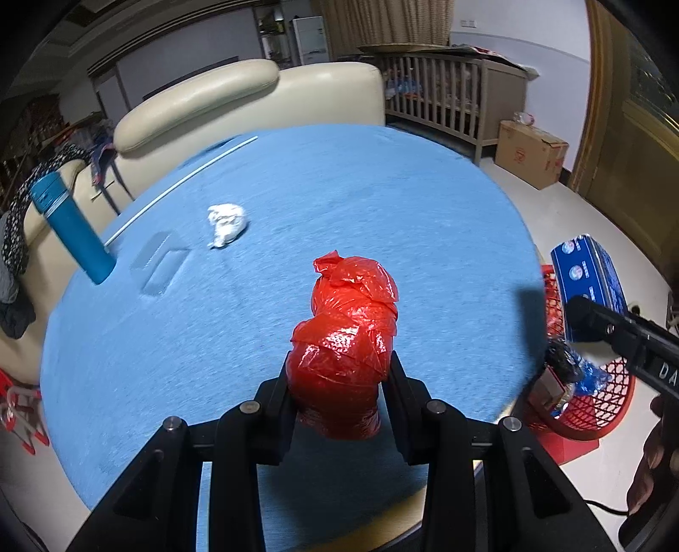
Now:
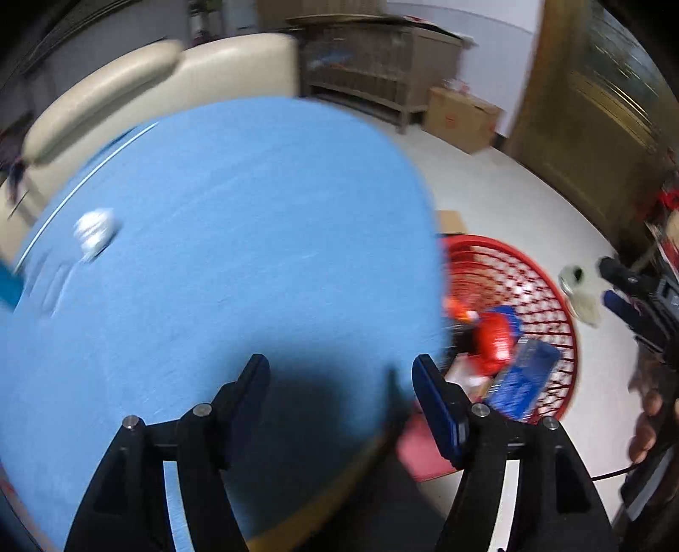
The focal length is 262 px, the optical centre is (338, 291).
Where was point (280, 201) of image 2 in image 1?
[417, 221]
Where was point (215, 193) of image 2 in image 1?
[354, 206]
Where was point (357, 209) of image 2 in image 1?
[480, 234]
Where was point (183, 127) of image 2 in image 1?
[292, 143]
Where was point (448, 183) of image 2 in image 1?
hidden
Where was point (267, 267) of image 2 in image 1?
[419, 272]
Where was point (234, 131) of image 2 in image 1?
[351, 154]
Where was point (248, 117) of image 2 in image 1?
[359, 142]
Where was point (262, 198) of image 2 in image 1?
[400, 216]
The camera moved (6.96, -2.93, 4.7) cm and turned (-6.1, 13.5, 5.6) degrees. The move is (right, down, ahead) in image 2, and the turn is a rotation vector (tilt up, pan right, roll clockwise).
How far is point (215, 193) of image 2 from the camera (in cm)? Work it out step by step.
In image 1: (354, 206)
Lens distortion: too large to triangulate
Depth ≈ 24.7 cm
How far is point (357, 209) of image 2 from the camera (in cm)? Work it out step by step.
In image 1: (480, 234)
Lens distortion: too large to triangulate
Depth ≈ 22.9 cm
